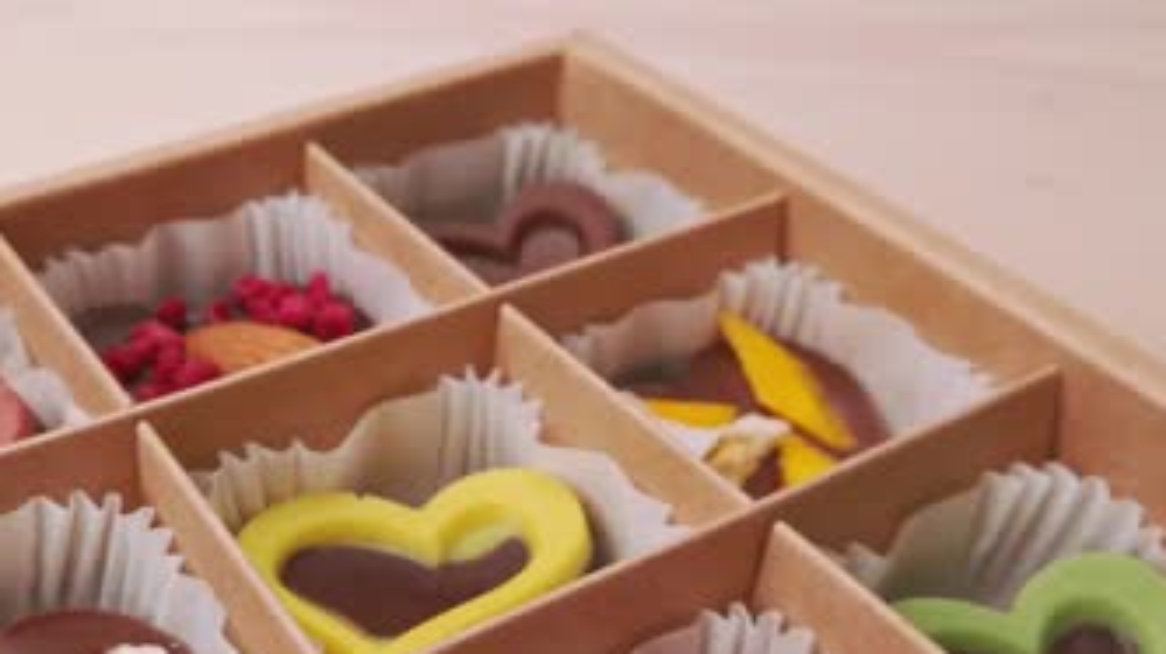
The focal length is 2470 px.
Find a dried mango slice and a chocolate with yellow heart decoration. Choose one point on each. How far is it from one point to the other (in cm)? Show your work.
Dried mango slice: at (786, 382), depth ≈ 30.8 cm
Chocolate with yellow heart decoration: at (432, 547), depth ≈ 28.6 cm
Difference across the image ≈ 4.9 cm
Depth difference = 30.8 − 28.6 = 2.2 cm
Total distance = √(difference across the image² + depth difference²) = √(4.9² + 2.2²) = 5.4 cm
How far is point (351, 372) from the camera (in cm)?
29.5
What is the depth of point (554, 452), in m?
0.29
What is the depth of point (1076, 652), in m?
0.28
